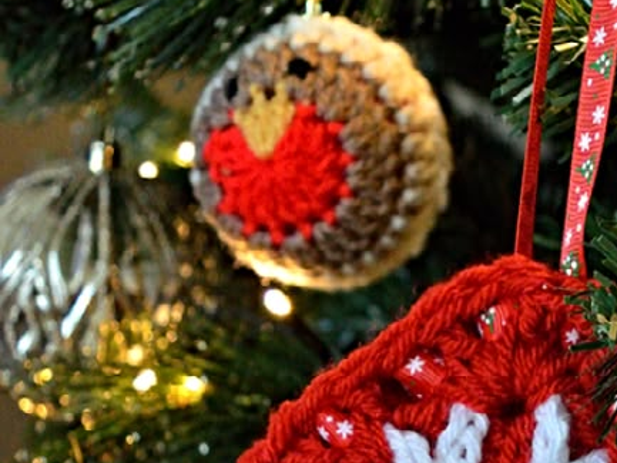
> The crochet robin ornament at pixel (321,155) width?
The real-world width of the crochet robin ornament at pixel (321,155) is close to 60mm.
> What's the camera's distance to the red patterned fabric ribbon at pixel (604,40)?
The camera is separated from the red patterned fabric ribbon at pixel (604,40) by 422mm.
